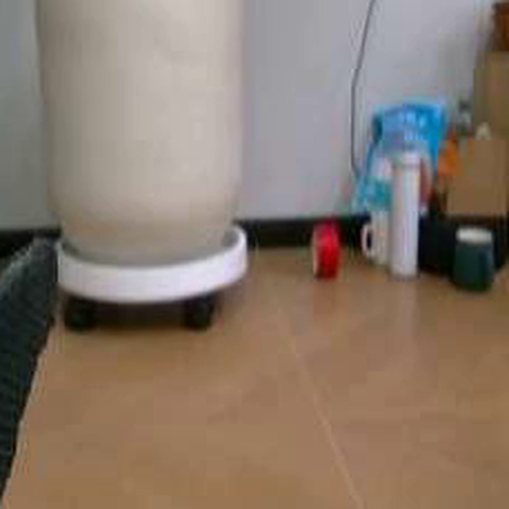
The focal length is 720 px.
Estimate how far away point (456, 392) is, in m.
1.153
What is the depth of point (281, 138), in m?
1.837
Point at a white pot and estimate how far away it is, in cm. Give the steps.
Position in the image: (141, 45)
Opposite edges: (47, 115), (241, 115)
Size in pixels = 241 - 47 = 194 px
Physical size: about 35.6 cm
Depth = focal length * physical size / size in pixels = 720 * 35.6 / 194 = 132.1 cm
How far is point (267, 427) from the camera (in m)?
1.057
